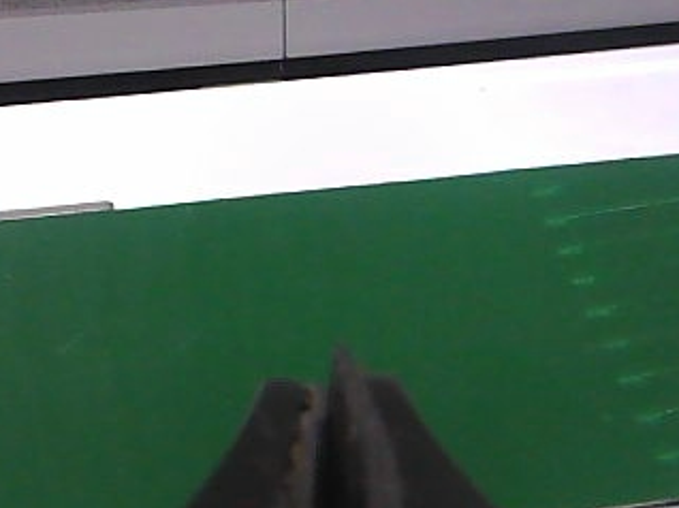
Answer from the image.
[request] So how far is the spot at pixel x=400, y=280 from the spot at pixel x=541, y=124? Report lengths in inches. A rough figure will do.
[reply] 8 inches.
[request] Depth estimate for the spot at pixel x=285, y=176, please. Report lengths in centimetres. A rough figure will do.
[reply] 51 centimetres.
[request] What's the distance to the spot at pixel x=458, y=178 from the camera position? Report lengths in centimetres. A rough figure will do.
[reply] 41 centimetres.
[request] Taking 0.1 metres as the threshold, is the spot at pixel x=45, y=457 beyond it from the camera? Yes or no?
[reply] Yes.
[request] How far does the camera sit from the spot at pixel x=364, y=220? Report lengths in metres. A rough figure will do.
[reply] 0.39 metres.
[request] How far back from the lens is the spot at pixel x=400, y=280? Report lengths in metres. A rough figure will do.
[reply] 0.37 metres.
